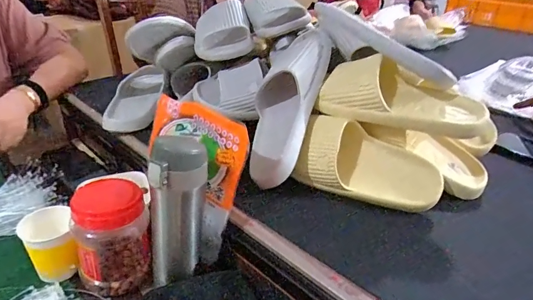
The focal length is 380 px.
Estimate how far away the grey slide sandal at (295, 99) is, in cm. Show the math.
Endpoints: (312, 28), (259, 187)
Actual span: about 24.7 cm
Span in pixels = sqrt((312 - 259)^2 + (187 - 28)^2) = 168 px
Distance from the camera = focal length * actual span / span in pixels = 380 * 24.7 / 168 = 55.9 cm
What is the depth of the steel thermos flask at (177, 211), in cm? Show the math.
Endpoints: (177, 135), (177, 280)
Actual span: about 17.8 cm
Span in pixels = 280 - 135 = 145 px
Distance from the camera = focal length * actual span / span in pixels = 380 * 17.8 / 145 = 46.6 cm
